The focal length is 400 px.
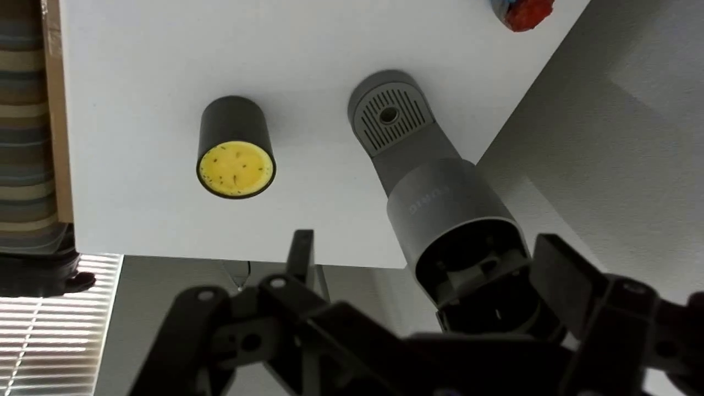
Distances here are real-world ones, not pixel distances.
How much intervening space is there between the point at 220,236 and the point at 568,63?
0.717 m

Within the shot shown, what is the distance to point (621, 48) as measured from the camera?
2.232ft

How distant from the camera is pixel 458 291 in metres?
0.359

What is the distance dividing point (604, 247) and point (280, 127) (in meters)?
0.566

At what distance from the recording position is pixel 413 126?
56.5 centimetres

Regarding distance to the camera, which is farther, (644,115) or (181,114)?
(644,115)

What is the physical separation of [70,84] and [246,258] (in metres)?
0.386

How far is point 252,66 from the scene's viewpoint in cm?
49.1

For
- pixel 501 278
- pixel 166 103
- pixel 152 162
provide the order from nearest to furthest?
pixel 501 278 < pixel 166 103 < pixel 152 162

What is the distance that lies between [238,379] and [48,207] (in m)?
0.593

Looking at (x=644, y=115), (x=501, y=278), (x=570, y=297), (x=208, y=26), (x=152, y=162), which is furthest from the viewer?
(x=644, y=115)

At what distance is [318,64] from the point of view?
0.508 m

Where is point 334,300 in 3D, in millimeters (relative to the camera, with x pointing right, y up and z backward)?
(-54, -301, -1205)

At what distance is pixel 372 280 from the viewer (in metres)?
1.297

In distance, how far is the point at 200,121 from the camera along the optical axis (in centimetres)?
52.3

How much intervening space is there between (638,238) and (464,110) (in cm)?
34.2

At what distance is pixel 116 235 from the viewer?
62.3 cm

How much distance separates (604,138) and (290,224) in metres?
0.561

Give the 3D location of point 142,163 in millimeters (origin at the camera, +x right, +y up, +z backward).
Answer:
(-284, 49, -546)

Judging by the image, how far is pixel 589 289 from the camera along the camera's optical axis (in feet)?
0.413

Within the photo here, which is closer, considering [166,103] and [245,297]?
[245,297]

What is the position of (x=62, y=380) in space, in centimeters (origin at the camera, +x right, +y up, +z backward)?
(-61.8, -38.5, -86.2)

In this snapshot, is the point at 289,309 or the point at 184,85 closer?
the point at 289,309
